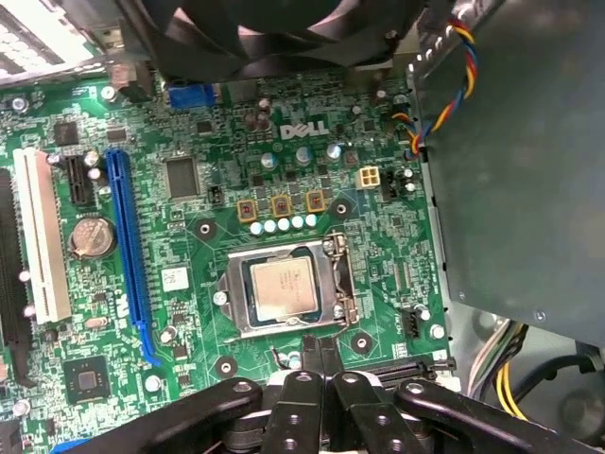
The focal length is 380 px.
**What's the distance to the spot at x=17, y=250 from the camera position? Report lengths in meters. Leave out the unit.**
0.188

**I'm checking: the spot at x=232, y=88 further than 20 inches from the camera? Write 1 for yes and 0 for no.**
0

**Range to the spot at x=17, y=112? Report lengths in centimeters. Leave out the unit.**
19.5

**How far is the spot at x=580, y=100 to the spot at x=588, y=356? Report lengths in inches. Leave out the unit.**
7.3

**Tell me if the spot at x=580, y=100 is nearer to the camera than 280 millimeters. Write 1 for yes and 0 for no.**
1

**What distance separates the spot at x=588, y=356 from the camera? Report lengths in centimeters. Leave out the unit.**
22.7

